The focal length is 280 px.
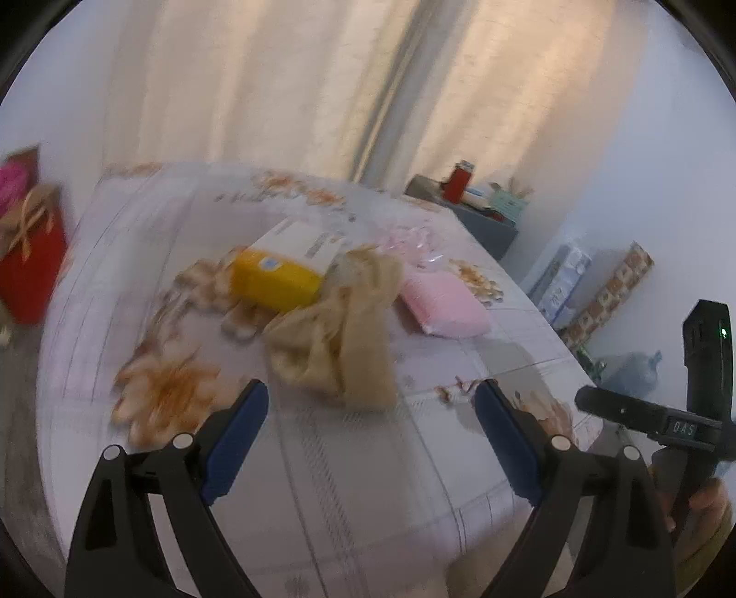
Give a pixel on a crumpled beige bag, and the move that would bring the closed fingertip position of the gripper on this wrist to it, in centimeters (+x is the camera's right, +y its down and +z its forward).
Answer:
[336, 332], offset (-2.1, -1.9, 5.6)

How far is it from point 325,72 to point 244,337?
3.144ft

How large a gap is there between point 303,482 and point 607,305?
5.756ft

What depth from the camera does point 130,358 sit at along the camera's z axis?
0.465 feet

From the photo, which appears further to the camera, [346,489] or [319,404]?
[319,404]

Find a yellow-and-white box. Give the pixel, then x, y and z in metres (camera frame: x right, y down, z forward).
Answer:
(286,261), at (-0.066, -0.037, 0.221)

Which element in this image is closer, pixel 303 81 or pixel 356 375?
pixel 356 375

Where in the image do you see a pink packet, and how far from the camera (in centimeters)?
(441, 301), 27.3 centimeters

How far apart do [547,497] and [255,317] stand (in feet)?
0.712

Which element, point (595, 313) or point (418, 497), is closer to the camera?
point (418, 497)

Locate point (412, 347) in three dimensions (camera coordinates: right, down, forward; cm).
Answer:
(4.0, 3.5, 25.3)

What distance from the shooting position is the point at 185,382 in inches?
5.96

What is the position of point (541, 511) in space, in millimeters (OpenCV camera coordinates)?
(40, 46, 43)

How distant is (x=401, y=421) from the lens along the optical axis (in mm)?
192

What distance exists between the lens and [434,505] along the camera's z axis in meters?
0.148

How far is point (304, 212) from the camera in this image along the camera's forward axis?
374 mm

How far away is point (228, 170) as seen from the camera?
0.406 meters

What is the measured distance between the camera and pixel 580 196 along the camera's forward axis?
1018 mm

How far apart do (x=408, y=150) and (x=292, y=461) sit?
3.640 ft

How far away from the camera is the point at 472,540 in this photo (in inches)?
5.28

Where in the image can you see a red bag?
(27,266)
